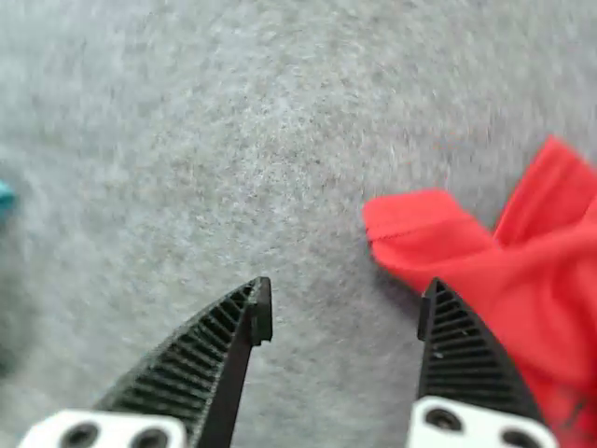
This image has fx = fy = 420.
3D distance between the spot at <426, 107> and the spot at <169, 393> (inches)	7
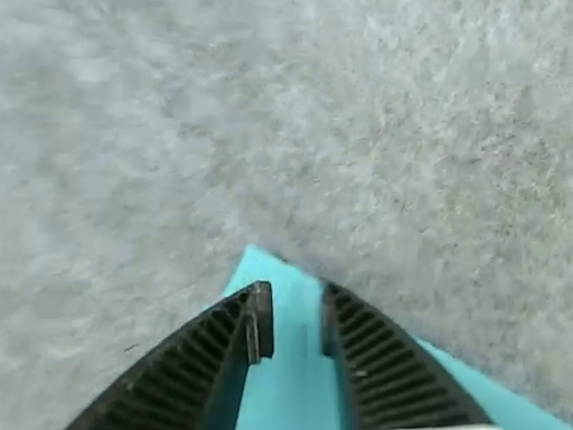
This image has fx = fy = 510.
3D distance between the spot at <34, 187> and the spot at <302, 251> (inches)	3
